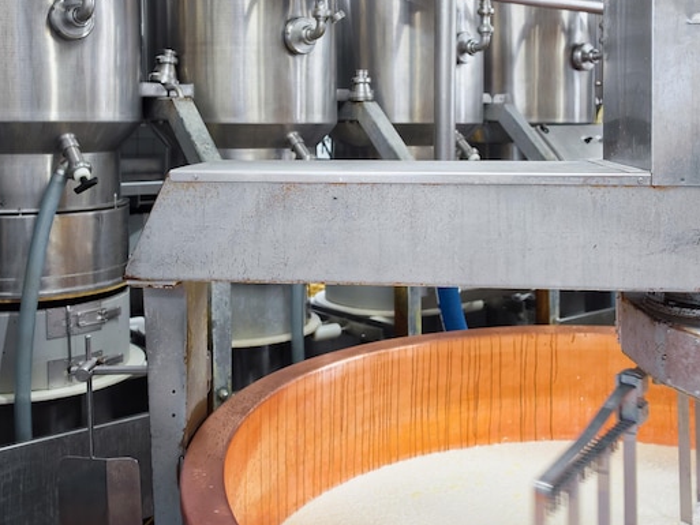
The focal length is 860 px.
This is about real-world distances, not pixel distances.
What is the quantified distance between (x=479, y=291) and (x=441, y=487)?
1477 millimetres

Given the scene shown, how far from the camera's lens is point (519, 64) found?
305cm

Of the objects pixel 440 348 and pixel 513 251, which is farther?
pixel 440 348

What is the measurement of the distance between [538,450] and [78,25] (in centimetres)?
124

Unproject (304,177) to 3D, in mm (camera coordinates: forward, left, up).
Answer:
(782, 41, 77)

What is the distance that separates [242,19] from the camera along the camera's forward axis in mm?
2115

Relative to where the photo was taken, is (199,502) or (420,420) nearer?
(199,502)

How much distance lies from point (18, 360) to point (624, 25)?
1412 millimetres

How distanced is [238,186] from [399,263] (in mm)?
168

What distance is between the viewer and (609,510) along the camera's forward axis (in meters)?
0.80

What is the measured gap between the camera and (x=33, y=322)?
176 centimetres

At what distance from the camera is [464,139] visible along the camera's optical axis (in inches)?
111

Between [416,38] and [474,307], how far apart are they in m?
0.97

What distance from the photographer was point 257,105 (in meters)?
2.15

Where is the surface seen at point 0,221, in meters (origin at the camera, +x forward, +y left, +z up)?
(1.85, 0.75, 0.09)

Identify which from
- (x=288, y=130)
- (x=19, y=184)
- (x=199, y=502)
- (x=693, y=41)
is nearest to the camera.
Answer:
(x=693, y=41)

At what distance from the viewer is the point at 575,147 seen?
312 centimetres

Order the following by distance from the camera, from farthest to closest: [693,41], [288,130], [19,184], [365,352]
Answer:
[288,130] > [19,184] > [365,352] > [693,41]

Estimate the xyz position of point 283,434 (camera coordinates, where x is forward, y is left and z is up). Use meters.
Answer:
(1.28, 0.10, -0.26)

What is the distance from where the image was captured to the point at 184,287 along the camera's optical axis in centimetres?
95

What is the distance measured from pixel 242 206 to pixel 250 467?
1.62 ft

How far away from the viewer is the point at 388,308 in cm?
278

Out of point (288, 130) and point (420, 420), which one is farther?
point (288, 130)
